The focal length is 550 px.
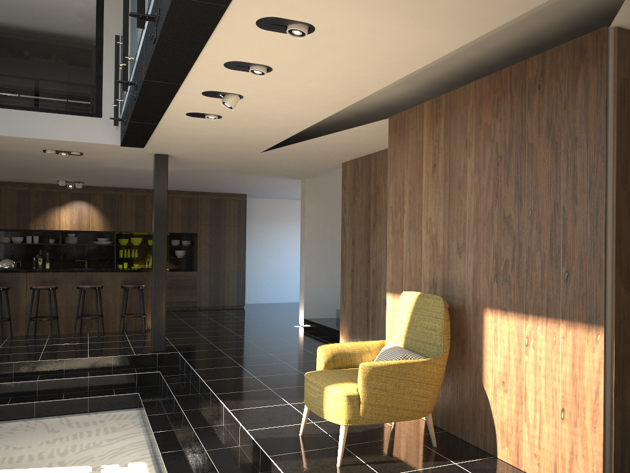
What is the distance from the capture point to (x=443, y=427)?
14.3ft

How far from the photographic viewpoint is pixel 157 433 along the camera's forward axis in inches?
206

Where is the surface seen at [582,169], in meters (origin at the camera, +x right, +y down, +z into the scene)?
(1.55, -0.43, 3.16)

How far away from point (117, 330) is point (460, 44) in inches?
300

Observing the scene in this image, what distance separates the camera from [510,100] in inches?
146

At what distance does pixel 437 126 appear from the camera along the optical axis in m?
4.48

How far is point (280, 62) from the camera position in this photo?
12.2ft

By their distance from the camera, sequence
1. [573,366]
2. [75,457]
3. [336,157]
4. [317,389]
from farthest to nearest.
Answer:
[336,157] > [75,457] > [317,389] > [573,366]

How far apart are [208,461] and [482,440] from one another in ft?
6.82

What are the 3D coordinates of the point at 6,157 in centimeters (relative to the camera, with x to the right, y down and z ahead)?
(-448, -126, 792)

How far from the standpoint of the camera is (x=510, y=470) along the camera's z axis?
3.56m

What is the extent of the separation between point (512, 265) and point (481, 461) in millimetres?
1347

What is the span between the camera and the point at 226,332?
9.18 metres

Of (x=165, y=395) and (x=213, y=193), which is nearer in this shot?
(x=165, y=395)

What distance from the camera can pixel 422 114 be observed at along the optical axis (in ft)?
15.3

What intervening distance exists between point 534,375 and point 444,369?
0.66 metres

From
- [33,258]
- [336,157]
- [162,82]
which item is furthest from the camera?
[33,258]

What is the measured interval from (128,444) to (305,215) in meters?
5.41

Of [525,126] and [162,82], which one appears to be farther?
[162,82]

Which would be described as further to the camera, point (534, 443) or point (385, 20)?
point (534, 443)

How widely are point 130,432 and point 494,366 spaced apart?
397cm

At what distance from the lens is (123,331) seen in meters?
9.10

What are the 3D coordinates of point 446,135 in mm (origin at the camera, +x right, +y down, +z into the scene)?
(1052, -870, 4370)
